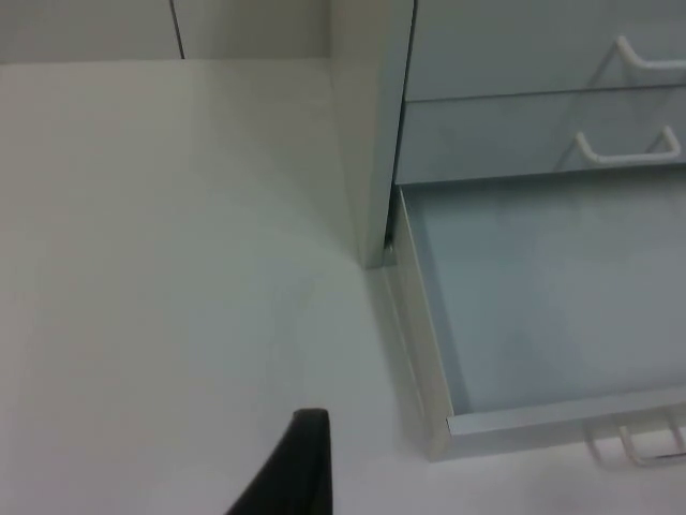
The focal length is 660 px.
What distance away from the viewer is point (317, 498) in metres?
0.092

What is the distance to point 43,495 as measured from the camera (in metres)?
0.427

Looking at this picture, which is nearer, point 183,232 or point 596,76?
point 596,76

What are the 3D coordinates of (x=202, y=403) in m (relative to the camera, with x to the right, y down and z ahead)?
(-0.103, 0.095, 0.467)

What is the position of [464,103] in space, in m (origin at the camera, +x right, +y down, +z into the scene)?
(0.073, -0.103, 0.410)

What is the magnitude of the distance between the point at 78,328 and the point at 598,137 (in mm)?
401

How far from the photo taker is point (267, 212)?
0.576 meters

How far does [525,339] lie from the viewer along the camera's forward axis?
19.90 inches

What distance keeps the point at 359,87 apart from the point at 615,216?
24.9cm

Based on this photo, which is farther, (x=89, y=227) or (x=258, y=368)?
(x=89, y=227)

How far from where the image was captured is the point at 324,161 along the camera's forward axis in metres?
0.616

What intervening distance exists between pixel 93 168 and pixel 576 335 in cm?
43.9

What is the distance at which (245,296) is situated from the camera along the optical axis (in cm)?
52.3

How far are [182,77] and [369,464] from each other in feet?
1.452

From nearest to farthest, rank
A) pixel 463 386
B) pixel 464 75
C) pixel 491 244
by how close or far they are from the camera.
pixel 464 75 → pixel 463 386 → pixel 491 244

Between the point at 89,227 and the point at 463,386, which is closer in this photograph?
the point at 463,386

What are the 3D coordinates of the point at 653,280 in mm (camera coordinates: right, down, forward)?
(250, 9, 542)

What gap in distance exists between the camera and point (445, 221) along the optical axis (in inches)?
21.57

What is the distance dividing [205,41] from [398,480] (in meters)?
0.478

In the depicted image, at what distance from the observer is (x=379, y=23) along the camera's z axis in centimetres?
37.1

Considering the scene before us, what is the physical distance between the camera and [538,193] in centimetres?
56.6

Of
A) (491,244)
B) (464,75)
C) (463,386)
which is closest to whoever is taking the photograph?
(464,75)

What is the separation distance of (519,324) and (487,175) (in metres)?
0.123
